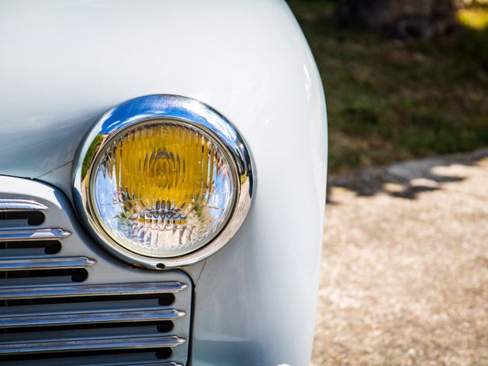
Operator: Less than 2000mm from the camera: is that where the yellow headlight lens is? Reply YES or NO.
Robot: YES
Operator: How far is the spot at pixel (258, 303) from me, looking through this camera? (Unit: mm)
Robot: Approximately 1008mm.
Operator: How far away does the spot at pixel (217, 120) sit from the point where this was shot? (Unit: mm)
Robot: Somewhere near 958mm.
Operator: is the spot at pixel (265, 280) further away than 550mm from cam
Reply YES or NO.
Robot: YES
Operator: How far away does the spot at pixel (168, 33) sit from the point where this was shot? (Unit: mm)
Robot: I'd estimate 1027mm.
